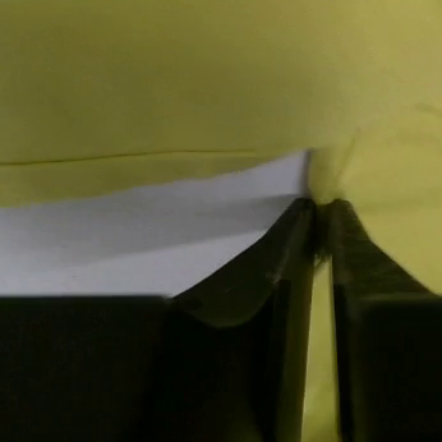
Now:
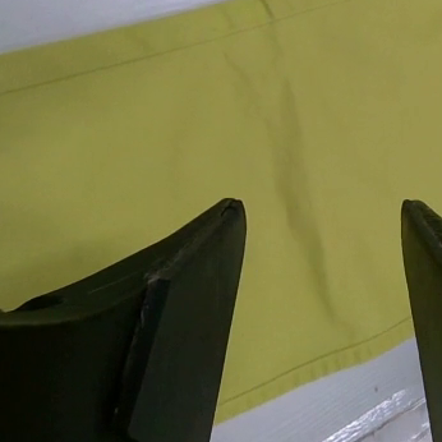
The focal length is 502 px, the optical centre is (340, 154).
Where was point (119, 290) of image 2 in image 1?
on the gripper
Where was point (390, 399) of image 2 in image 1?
out of view
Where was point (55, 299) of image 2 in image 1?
on the gripper
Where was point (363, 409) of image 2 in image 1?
out of view
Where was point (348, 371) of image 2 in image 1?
out of view
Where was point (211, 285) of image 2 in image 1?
on the gripper
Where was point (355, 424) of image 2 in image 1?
out of view
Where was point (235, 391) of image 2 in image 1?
out of view
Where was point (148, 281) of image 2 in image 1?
on the gripper
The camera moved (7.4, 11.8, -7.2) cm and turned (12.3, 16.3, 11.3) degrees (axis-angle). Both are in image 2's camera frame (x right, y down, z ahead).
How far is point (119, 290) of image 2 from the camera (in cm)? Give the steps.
In image 1: it moves with the camera, so can't triangulate
Depth ~ 8.0 cm
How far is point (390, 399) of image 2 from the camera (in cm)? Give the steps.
In image 1: out of view, so can't triangulate
Depth ~ 33.8 cm
